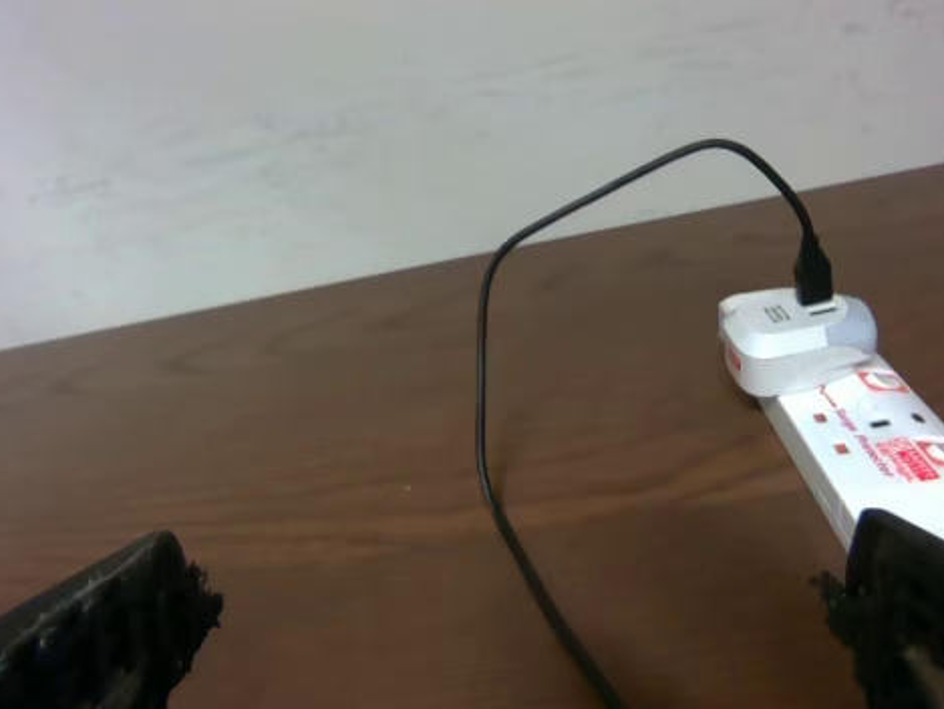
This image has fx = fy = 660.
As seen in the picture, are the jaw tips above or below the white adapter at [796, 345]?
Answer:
below
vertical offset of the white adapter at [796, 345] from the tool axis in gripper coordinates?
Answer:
down by 6.1cm
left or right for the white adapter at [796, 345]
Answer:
right
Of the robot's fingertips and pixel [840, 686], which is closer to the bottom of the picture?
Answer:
pixel [840, 686]
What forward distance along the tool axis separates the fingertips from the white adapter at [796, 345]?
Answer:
21.6cm
